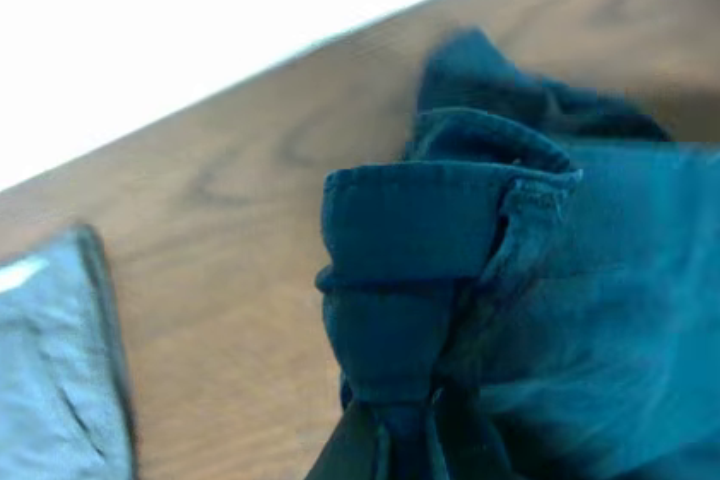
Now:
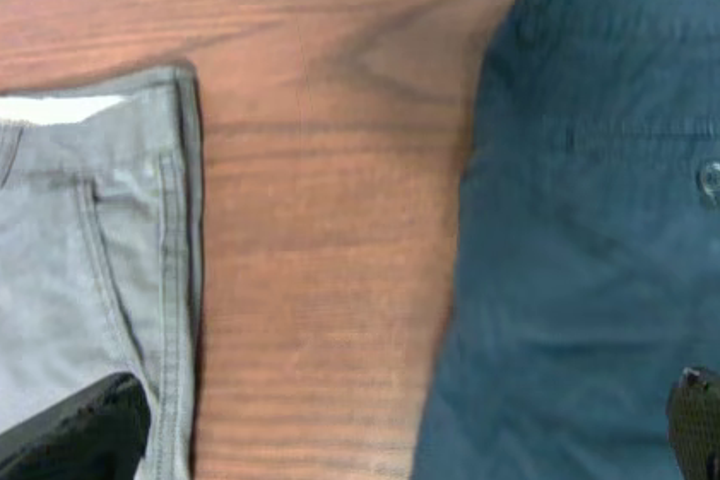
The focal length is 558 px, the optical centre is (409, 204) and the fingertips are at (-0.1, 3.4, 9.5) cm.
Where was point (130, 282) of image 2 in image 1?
[70, 380]
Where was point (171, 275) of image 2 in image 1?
[98, 367]
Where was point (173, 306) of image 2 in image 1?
[104, 389]
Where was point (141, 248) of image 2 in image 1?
[75, 355]
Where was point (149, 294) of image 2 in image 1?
[85, 385]
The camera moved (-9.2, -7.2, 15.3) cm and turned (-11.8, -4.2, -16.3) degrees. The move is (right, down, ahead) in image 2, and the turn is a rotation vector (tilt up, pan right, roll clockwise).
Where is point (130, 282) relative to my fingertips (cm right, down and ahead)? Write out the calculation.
Match in image 1: (70, 380)
Lens distortion: small
Without the rotation = (70, 380) rotated by (11.8, 4.2, 16.3) degrees = (113, 168)
Shift in y = 168 - 282 = -114 px
Pixels from centre = 168 - 204 = -36 px
Depth = (focal length * move down - pixels from centre * move ahead) / shift = (558 * (-7.2) - (-36) * 15.3) / (-114) = (-4017.6 - (-550.8)) / (-114) = -3466.8 / (-114) = 30.4 cm
Right of the camera = (x - centre x) * depth / focal length = (130 - 409) * 30.4 / 558 = -15.2 cm
Down from the camera = (y - centre y) * depth / focal length = (282 - 204) * 30.4 / 558 = 4.2 cm
From the fingertips = (right, down, depth) - fingertips = (-15.2, 4.2, 30.4) - (-0.1, 3.4, 9.5) = (-15.1, 0.8, 20.9) cm
Between the fingers? no
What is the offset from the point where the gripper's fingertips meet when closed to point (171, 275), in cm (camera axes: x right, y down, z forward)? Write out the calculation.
Match in image 1: (98, 367)
Lens distortion: small
Without the rotation = (98, 367) rotated by (11.8, 4.2, 16.3) degrees = (140, 164)
Shift in y = 164 - 275 = -111 px
Pixels from centre = 164 - 204 = -40 px
Depth = (focal length * move down - pixels from centre * move ahead) / shift = (558 * (-7.2) - (-40) * 15.3) / (-111) = (-4017.6 - (-612)) / (-111) = -3405.6 / (-111) = 30.7 cm
Right of the camera = (x - centre x) * depth / focal length = (171 - 409) * 30.7 / 558 = -13.1 cm
Down from the camera = (y - centre y) * depth / focal length = (275 - 204) * 30.7 / 558 = 3.9 cm
From the fingertips = (right, down, depth) - fingertips = (-13.1, 3.9, 30.7) - (-0.1, 3.4, 9.5) = (-13.0, 0.5, 21.2) cm
Between the fingers? no
